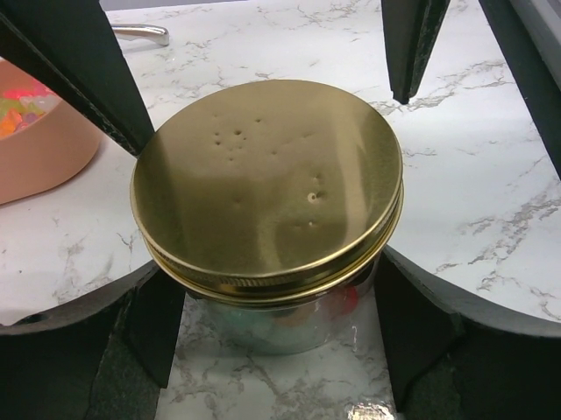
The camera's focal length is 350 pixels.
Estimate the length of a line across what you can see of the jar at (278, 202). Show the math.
Actual size ≈ 7.8 cm
Endpoints: (185, 287), (378, 113)
Size in the image = √((378 − 185)² + (287 − 113)²) = 260 px
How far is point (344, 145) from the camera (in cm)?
10.2
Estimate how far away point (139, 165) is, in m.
0.10
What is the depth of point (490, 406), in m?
0.07
